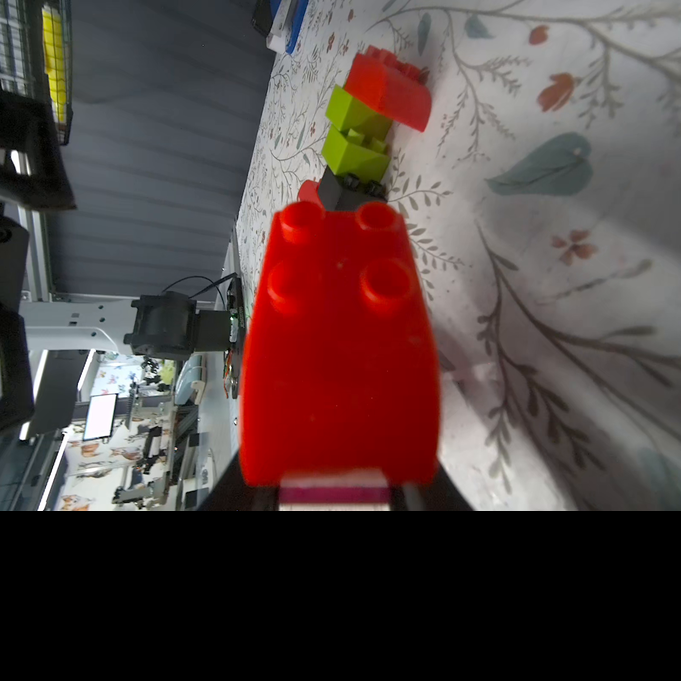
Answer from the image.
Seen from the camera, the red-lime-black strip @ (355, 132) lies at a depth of 16.3 cm.
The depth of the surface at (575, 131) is 9.1 cm.
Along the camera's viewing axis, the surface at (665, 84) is 7.4 cm out.
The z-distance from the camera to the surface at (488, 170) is 11.6 cm.
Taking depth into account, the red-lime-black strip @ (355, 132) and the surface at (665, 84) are 11.9 cm apart.
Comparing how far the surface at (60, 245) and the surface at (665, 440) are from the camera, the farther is the surface at (60, 245).
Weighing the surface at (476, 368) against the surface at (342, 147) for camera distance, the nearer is the surface at (476, 368).
